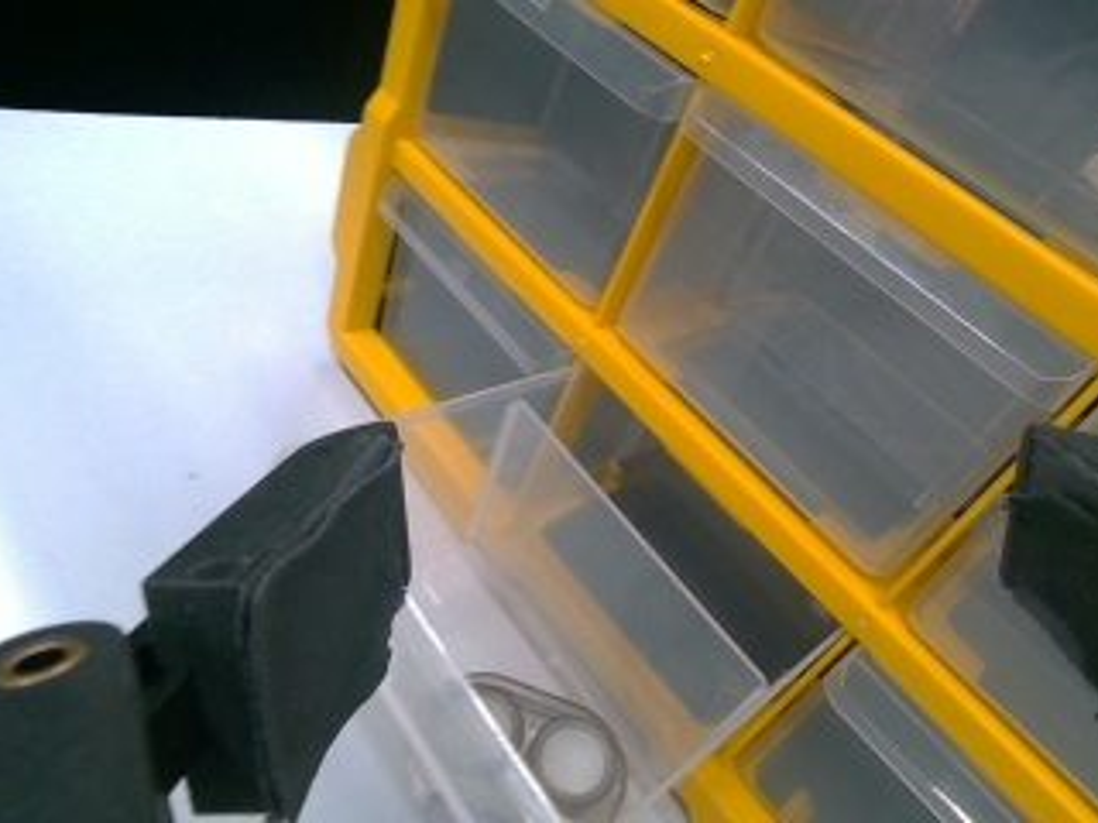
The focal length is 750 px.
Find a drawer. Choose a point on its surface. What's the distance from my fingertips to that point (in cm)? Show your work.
Where the fingertips would meet: pixel (699, 454), depth: about 11.2 cm
Drawer: pixel (869, 372), depth: about 18.9 cm
Forward = object depth - fingertip depth = 18.9 - 11.2 = 7.7 cm
Right of the fingertips: about 4.9 cm
Down from the fingertips: about -1.6 cm
Distance = sqrt(forward^2 + right^2 + down^2) = sqrt(7.7^2 + 4.9^2 + (-1.6)^2) = 9.3 cm
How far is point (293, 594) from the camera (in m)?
0.07
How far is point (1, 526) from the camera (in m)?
0.24
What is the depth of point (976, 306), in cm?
16.2
